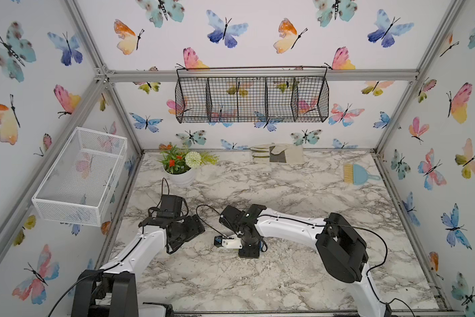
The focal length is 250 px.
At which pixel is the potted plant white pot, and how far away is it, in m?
(186, 178), 1.047 m
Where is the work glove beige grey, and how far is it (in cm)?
(288, 153), 122.5 cm
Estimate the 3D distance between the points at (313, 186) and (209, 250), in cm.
51.5
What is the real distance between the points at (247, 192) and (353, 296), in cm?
57.9
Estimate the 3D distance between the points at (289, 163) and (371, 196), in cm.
37.5
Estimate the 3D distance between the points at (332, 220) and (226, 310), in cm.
47.9
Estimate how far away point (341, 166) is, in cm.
117.6
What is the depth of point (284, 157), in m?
1.20
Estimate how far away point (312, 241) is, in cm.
53.6
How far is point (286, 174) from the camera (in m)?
1.15
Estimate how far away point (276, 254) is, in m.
0.91
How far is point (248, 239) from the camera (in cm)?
77.1
